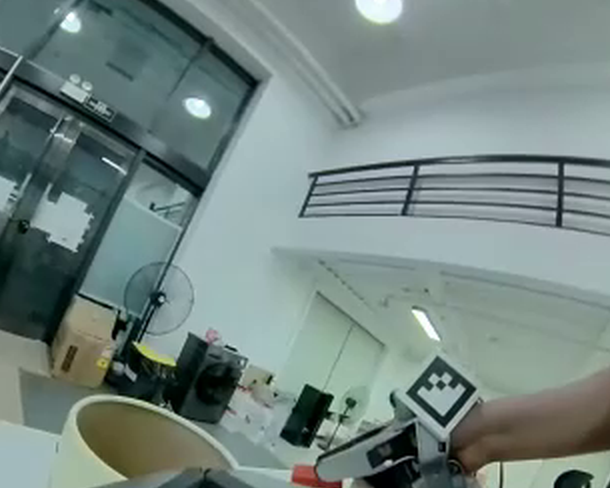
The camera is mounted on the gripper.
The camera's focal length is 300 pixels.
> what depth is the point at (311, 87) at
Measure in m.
The camera is 4.68 meters from the point at (311, 87).
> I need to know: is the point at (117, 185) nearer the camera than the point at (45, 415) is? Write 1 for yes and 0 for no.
0
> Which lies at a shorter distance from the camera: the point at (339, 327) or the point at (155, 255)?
The point at (155, 255) is in front.
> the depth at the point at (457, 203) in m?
The camera is 3.21 meters from the point at (457, 203).
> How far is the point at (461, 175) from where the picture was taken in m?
It's roughly 3.35 meters from the lens.
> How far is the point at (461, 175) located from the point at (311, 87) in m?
roughly 2.55 meters
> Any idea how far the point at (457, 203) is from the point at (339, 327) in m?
About 3.29 meters, straight-line.
